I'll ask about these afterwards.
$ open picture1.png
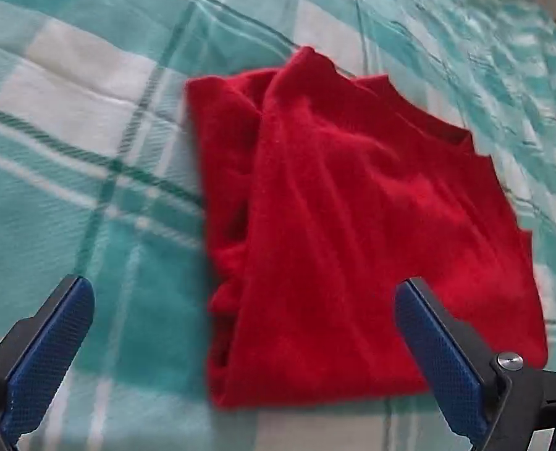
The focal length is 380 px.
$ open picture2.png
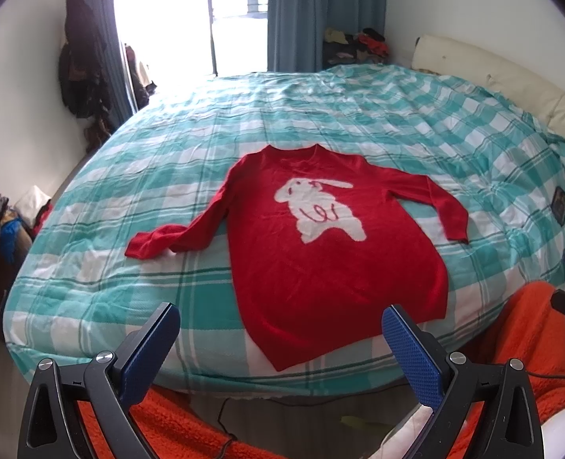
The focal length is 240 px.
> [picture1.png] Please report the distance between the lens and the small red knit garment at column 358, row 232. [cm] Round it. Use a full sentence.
Looking through the camera, the small red knit garment at column 358, row 232 is about 21 cm away.
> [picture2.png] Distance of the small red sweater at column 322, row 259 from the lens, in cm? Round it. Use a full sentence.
The depth of the small red sweater at column 322, row 259 is 35 cm.
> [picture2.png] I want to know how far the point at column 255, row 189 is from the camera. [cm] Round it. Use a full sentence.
From where the picture was taken, the point at column 255, row 189 is about 48 cm away.
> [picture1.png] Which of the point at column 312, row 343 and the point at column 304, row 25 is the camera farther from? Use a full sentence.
Comparing the point at column 304, row 25 and the point at column 312, row 343, the more distant object is the point at column 304, row 25.
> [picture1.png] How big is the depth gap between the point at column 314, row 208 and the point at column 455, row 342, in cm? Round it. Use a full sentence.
Relative to the camera, the point at column 314, row 208 is deeper than the point at column 455, row 342 by 12 cm.
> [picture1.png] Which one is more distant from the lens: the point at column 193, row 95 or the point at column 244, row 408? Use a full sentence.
Seen from the camera, of the point at column 193, row 95 and the point at column 244, row 408 the further one is the point at column 193, row 95.
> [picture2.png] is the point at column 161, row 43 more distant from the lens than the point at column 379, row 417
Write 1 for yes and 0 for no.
1
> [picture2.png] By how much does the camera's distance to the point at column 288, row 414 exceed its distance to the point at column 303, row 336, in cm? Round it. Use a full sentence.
How much farther the point at column 288, row 414 is than the point at column 303, row 336 from the camera: 29 cm.
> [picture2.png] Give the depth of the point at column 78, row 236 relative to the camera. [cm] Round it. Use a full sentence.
The point at column 78, row 236 lies at roughly 41 cm from the camera.
